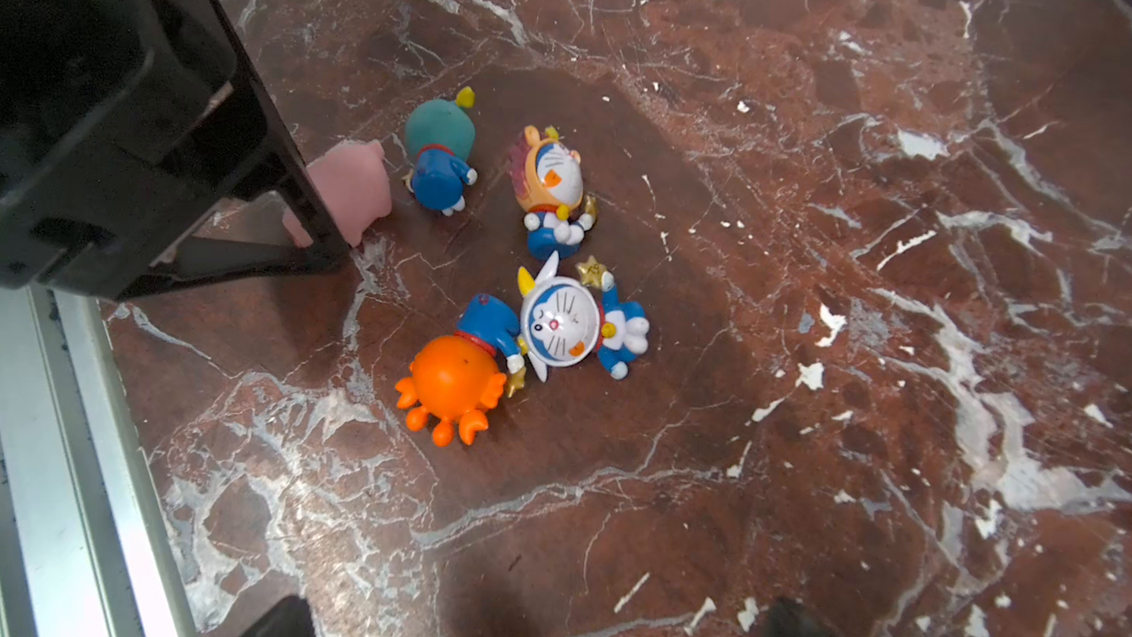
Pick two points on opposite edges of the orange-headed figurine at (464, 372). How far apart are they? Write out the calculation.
Actual size ≈ 4.3 cm
Edges: (435, 416), (509, 306)
Size in the image = √((509 - 435)² + (416 - 306)²) = 133 px
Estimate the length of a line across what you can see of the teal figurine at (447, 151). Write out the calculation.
Actual size ≈ 2.7 cm
Edges: (406, 153), (470, 151)
Size in the image = √((470 - 406)² + (153 - 151)²) = 64 px
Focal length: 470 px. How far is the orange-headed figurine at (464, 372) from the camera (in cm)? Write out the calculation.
Depth = focal length × actual size / size in the image = 470 × 4.3 / 133 = 15.2 cm
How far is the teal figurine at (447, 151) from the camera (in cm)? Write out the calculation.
Depth = focal length × actual size / size in the image = 470 × 2.7 / 64 = 19.8 cm
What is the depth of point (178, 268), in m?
0.140
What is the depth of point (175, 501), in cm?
16.5
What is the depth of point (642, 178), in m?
0.210
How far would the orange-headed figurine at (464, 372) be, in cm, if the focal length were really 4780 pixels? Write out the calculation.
Depth = focal length × actual size / size in the image = 4780 × 4.3 / 133 = 154.5 cm
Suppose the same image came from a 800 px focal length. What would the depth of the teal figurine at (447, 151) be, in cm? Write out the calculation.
Depth = focal length × actual size / size in the image = 800 × 2.7 / 64 = 33.8 cm
